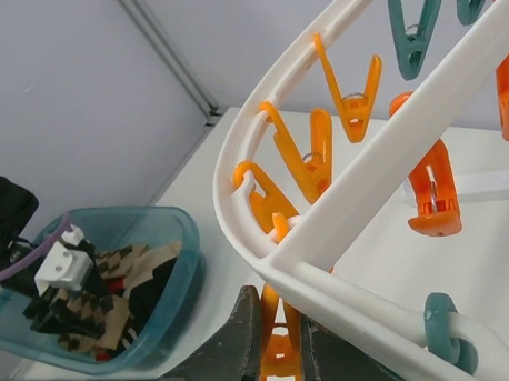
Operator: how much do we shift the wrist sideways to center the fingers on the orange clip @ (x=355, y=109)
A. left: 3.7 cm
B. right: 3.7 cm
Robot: B
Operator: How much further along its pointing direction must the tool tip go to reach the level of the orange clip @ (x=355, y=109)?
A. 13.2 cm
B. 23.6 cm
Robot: A
